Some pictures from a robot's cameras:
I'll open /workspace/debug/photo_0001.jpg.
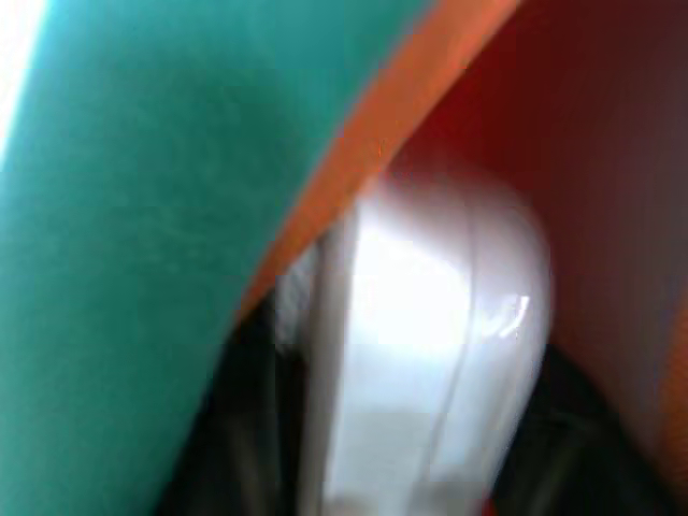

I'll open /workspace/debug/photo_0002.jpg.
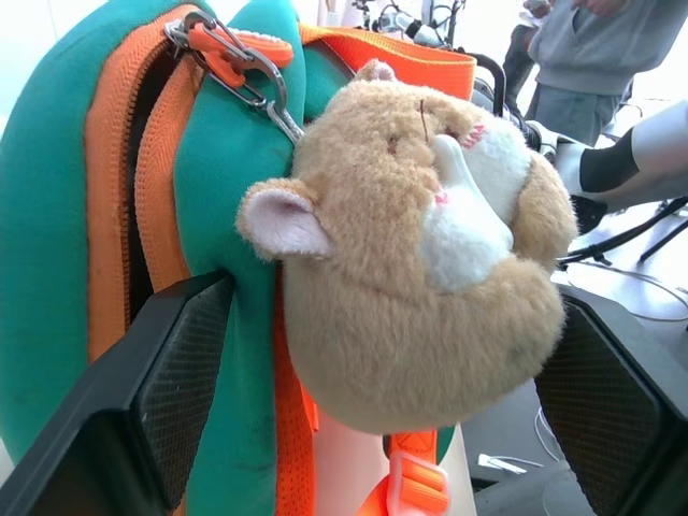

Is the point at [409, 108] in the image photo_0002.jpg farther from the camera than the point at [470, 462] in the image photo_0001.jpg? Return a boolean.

true

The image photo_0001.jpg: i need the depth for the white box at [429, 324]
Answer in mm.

55

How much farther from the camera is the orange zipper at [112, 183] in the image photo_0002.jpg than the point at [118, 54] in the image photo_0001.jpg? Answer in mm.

44

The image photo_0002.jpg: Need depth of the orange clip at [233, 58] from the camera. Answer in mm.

98

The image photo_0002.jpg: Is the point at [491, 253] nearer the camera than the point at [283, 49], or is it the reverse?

point at [491, 253]

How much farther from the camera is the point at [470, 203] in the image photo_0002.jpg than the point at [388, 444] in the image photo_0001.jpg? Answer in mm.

26

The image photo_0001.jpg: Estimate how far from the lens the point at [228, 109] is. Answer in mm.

53

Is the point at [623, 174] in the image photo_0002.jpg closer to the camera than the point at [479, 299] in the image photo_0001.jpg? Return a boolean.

false

